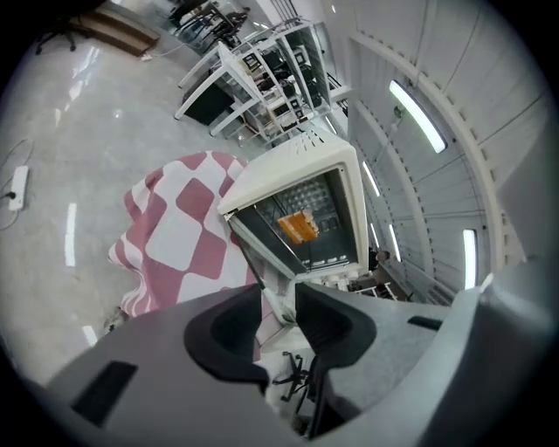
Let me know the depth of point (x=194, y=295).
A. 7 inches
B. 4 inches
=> A
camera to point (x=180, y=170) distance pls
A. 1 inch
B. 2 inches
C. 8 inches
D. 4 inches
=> C
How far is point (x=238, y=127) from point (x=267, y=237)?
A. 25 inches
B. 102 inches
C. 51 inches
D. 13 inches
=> B
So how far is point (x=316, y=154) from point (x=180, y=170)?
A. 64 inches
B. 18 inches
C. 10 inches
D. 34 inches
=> C
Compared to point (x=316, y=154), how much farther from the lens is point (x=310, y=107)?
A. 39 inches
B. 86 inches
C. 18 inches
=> B
